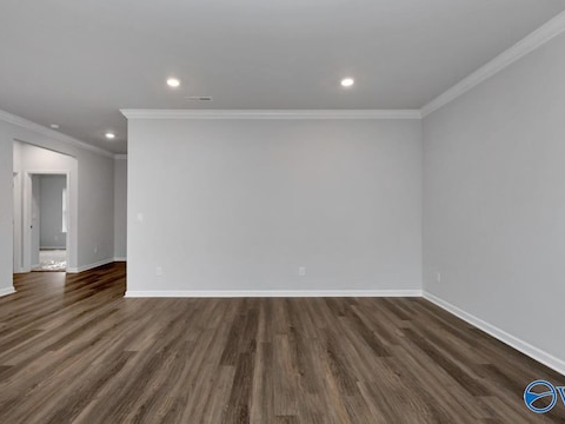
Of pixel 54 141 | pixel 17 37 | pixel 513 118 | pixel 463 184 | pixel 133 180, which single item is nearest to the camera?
pixel 17 37

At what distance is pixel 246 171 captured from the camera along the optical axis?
449 cm

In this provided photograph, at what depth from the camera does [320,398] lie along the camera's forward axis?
201 cm

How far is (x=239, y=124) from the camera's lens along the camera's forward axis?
14.7 feet

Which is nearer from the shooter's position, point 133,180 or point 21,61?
point 21,61

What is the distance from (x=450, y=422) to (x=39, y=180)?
35.0ft

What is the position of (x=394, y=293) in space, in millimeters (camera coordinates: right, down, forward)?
(1628, 1193, 4540)

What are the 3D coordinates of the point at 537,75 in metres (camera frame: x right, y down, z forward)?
(2.13, -1.14, 2.66)

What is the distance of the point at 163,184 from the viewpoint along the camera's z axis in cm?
439

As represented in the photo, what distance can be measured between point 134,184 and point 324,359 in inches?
138

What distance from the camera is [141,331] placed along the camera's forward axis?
309 cm

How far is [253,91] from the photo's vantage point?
145 inches

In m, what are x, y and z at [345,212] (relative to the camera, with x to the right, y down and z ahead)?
(0.91, 0.01, 4.54)

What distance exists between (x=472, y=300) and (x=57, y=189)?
1214cm

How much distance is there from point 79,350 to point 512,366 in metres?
3.62

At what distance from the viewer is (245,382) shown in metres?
2.18

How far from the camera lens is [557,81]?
8.14ft

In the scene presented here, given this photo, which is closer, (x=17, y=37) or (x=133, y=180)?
(x=17, y=37)

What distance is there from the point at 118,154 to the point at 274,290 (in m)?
5.74

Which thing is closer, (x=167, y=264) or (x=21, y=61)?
(x=21, y=61)

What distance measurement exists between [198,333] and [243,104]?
9.62 ft

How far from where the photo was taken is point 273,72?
319 cm

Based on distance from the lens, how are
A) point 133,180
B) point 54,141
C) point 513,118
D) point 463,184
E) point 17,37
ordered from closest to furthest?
point 17,37, point 513,118, point 463,184, point 133,180, point 54,141
